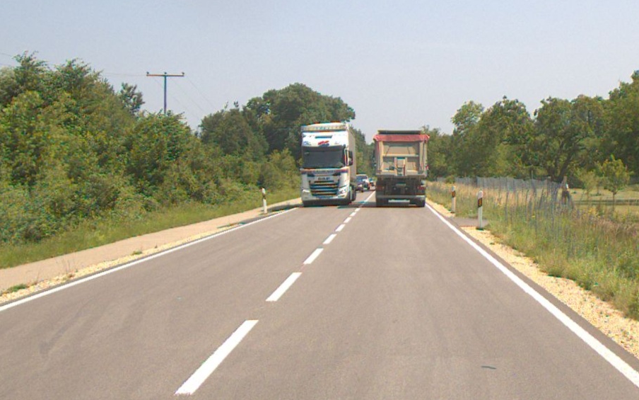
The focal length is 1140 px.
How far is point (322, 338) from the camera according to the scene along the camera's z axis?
35.8 ft

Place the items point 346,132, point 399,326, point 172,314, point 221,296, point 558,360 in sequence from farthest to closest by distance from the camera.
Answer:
point 346,132, point 221,296, point 172,314, point 399,326, point 558,360

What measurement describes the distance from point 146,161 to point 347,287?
1297 inches

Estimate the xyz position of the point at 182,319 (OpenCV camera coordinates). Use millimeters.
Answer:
(-1477, 1233, 12616)

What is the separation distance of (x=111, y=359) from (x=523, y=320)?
4537 mm

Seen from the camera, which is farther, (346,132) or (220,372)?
(346,132)

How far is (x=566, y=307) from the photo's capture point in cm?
1334

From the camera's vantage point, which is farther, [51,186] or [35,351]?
[51,186]

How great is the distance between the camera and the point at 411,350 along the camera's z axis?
10.1 m

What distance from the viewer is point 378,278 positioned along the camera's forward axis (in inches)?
676

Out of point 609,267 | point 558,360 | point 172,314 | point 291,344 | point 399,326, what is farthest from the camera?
point 609,267

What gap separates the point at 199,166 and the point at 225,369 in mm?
49466

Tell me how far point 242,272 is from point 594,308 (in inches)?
264

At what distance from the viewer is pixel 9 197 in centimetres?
2886

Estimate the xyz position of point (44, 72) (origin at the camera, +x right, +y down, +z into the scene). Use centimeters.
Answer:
(-1118, -496, 4760)

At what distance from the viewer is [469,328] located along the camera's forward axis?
11.6m

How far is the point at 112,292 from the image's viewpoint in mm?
16149

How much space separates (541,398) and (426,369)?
1332mm

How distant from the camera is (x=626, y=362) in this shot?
30.9 feet

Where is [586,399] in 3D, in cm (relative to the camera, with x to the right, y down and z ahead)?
(187, 134, 793)

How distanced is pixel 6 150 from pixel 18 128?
1.09 metres

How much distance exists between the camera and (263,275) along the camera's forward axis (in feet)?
59.2

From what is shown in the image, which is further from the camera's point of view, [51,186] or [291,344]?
[51,186]
